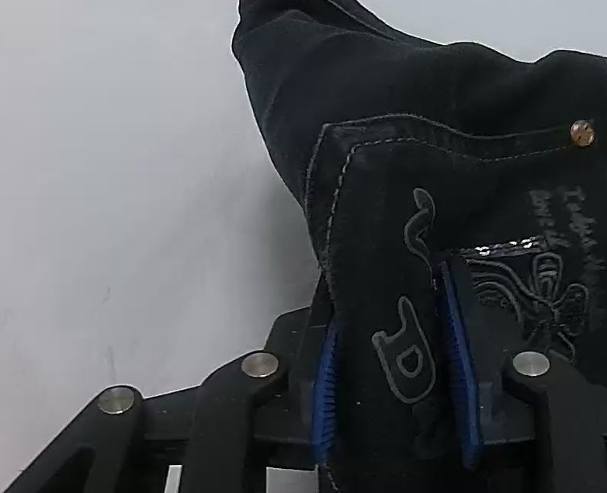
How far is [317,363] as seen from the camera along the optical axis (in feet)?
0.286

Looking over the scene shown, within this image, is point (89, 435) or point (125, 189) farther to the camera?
point (125, 189)

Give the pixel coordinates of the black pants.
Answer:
(485, 194)

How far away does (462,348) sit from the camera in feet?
0.273

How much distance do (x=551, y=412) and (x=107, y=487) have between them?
0.063 m

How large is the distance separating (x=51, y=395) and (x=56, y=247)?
7.7 cm

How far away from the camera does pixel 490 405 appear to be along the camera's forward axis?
7.1cm

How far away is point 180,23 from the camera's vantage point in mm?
309

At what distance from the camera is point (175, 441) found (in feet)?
0.237

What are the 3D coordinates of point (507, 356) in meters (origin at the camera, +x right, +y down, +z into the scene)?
(0.035, 0.021, 0.080)

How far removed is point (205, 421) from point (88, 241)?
197 mm

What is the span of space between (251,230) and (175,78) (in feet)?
0.386

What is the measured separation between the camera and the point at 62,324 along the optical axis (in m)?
0.218

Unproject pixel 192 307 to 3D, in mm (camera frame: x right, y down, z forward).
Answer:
(-54, 30, 230)

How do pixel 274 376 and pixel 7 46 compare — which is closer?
pixel 274 376

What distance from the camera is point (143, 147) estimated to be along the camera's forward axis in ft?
0.873

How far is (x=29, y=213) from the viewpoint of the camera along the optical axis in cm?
24.1

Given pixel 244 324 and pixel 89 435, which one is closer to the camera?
pixel 89 435

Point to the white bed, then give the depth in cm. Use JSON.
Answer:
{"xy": [59, 116], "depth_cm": 26.9}
